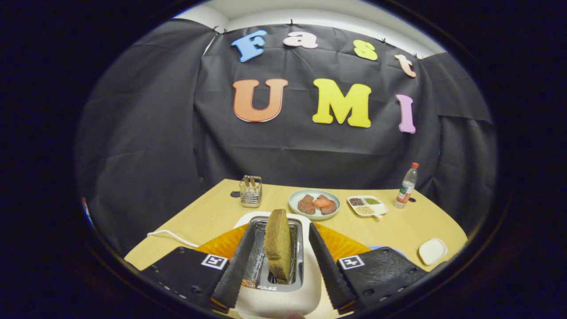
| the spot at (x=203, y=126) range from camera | 0.762 meters. |
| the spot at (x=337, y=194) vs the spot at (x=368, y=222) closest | The spot at (x=368, y=222). |
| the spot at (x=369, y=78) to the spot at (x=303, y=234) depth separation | 0.468 meters. |
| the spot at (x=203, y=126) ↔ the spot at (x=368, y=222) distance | 1.026 meters. |
